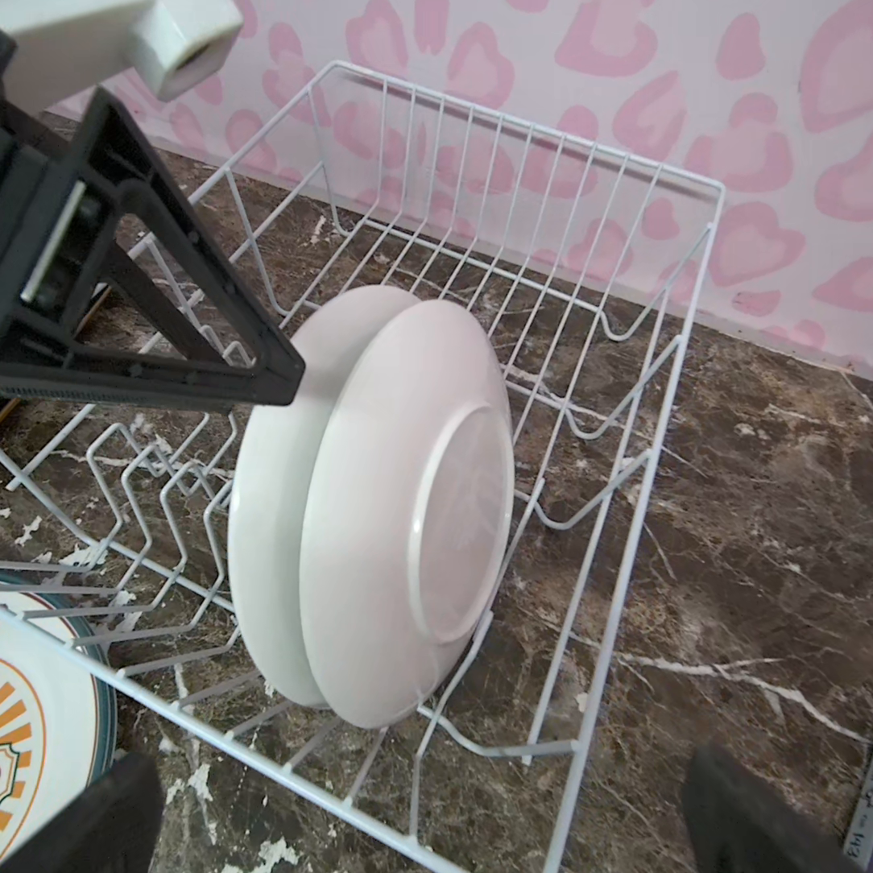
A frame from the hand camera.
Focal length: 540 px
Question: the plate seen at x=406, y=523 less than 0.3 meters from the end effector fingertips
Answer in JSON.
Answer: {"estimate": true}

